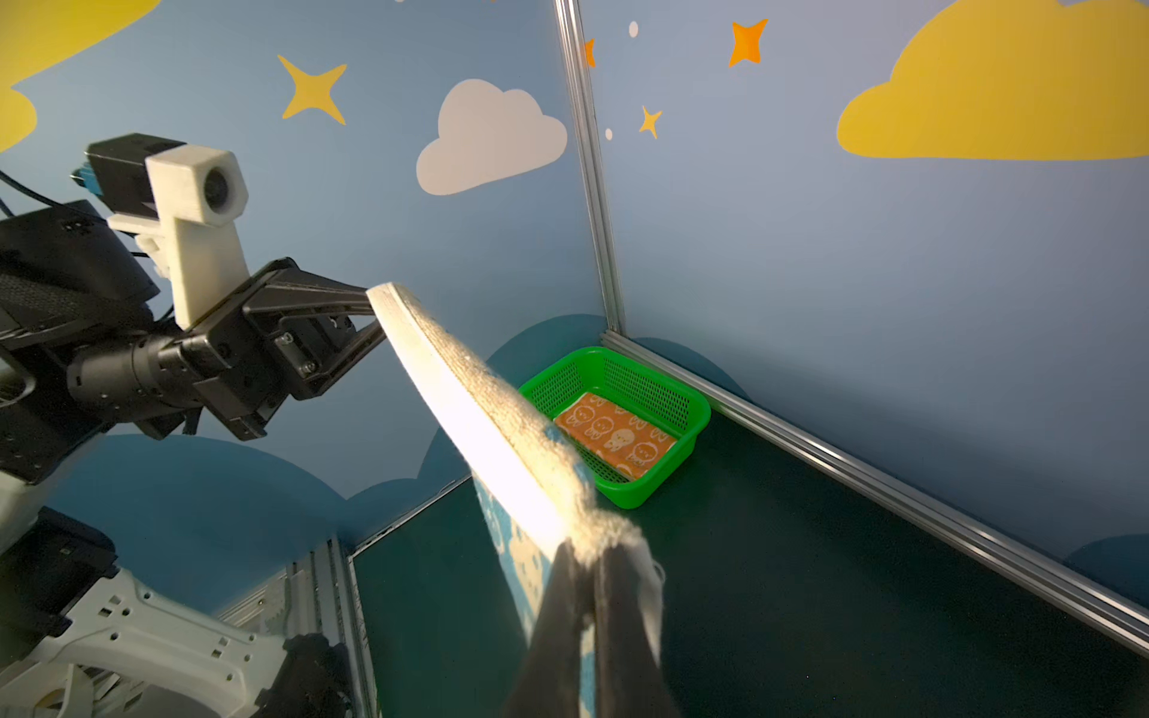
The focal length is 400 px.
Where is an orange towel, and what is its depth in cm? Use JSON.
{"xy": [624, 440], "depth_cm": 81.7}
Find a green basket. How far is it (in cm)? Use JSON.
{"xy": [664, 402], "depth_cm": 81.6}
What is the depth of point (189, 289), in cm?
21.6
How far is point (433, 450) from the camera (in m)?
0.836
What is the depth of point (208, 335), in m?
0.215
